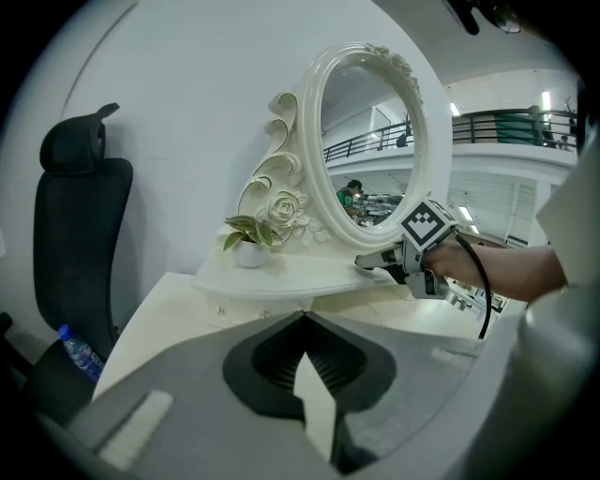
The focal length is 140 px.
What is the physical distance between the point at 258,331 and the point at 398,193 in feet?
13.097

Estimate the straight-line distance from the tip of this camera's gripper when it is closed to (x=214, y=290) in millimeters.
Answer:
116

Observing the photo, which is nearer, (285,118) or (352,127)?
(285,118)

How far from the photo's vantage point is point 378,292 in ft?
1.388

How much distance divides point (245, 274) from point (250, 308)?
0.049 metres

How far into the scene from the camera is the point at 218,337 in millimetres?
64

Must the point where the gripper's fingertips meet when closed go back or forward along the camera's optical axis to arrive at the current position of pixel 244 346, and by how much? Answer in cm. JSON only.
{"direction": "back", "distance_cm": 5.2}

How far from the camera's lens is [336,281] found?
9.44 inches

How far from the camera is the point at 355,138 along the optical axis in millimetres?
3675

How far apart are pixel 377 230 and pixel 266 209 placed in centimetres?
33.0

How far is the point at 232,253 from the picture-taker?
0.644ft

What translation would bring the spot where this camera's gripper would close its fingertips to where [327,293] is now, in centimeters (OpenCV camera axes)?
(3.3, 2.9, 10.5)

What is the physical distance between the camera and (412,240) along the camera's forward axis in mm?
190

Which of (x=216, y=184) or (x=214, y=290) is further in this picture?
(x=216, y=184)

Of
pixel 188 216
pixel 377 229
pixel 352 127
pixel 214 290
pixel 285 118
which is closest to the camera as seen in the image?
pixel 214 290

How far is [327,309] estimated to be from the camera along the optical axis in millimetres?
296

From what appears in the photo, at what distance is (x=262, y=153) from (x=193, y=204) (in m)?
0.206

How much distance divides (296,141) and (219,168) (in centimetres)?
18.8

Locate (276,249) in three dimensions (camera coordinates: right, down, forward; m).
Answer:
(-0.054, 0.017, 0.299)

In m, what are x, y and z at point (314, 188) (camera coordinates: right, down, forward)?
(0.026, -0.107, 0.274)

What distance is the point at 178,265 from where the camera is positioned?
30.2 cm

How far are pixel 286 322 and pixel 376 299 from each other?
39.6 centimetres

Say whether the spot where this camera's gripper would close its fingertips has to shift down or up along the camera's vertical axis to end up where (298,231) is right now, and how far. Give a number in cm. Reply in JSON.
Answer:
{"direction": "up", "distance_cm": 7.7}

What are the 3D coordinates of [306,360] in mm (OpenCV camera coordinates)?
(6, 165, 163)

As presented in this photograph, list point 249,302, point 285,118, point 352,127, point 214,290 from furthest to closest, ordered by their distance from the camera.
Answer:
point 352,127 → point 285,118 → point 249,302 → point 214,290

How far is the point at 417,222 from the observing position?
7.26 inches
